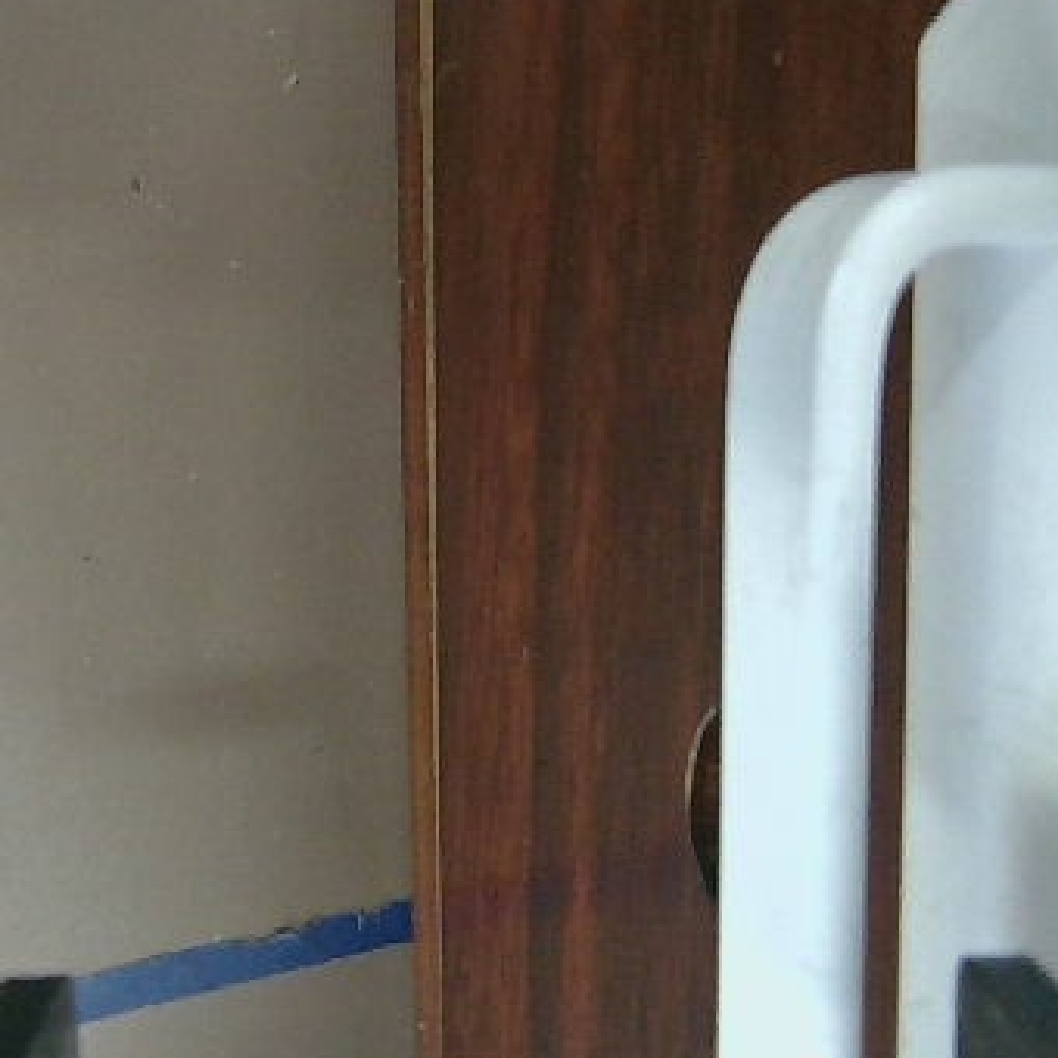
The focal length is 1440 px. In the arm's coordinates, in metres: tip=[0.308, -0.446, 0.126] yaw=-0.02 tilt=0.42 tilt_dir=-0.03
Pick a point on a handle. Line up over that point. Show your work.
Handle: at (1031, 222)
Spot straight below the gripper: (191, 707)
Error right in the image ≈ 0.032 m
Error up in the image ≈ 0.082 m
Image right, in the arm's axes = (cos(yaw), sin(yaw)) = (cos(-0.02), sin(-0.02)) = (1.000, -0.020)
Image up, in the arm's axes = (-sin(yaw), cos(yaw)) = (0.020, 1.000)
Move = error right × image right + error up × image up = 0.032 × (1.000, -0.020) + 0.082 × (0.020, 1.000) = (0.034, 0.081) m
Goal = tip + move = (0.308, -0.446) + (0.034, 0.081) = (0.342, -0.365) m
Distance to move = √(0.034² + 0.081²) = 0.088 m
Lined up to begin with (within 0.02 m)? 0.088 ≥ 0.02, so no
